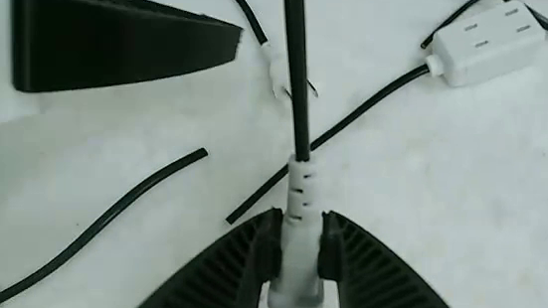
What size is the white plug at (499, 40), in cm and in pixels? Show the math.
Physical span ~ 5.8 cm
Endpoints: (428, 68), (539, 25)
Span in pixels = sqrt((539 - 428)**2 + (68 - 25)**2) = 119 px
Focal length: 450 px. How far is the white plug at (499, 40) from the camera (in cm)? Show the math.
Depth = focal length * physical span / span in pixels = 450 * 5.8 / 119 = 21.9 cm
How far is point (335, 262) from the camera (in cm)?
12.0
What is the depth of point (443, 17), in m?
0.267
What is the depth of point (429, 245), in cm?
20.3
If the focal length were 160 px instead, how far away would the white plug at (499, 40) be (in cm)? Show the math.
Depth = focal length * physical span / span in pixels = 160 * 5.8 / 119 = 7.8 cm
